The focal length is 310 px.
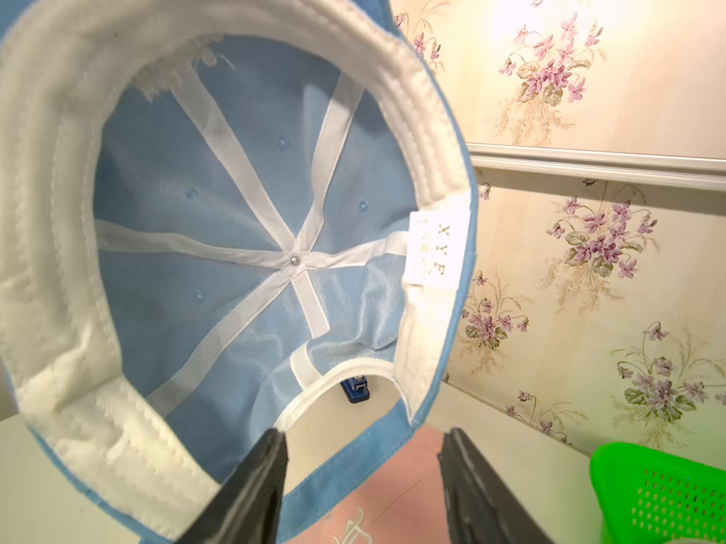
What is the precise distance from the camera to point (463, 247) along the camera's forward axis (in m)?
0.134

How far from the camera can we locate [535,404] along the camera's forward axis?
0.520 m

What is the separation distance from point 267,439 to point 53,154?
108 mm

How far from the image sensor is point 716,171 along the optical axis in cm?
32.5

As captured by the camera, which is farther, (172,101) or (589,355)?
(589,355)

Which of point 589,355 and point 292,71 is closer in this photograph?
point 292,71

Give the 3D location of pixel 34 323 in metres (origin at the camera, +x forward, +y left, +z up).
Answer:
(0.094, 0.103, -0.015)

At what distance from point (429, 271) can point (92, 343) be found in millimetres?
133

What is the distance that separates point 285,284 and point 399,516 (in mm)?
215

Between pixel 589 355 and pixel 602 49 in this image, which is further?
pixel 589 355

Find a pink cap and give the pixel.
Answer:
[391,489]

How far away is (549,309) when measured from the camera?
0.484m

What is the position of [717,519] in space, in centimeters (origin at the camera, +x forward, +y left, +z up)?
(33.2, -37.8, -24.7)

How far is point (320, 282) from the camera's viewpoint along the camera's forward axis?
0.674 ft

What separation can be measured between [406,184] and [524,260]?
415 mm

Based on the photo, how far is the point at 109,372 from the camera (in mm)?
108

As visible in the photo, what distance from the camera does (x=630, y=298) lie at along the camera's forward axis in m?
0.424

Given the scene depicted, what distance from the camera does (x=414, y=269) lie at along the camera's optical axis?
0.492 feet
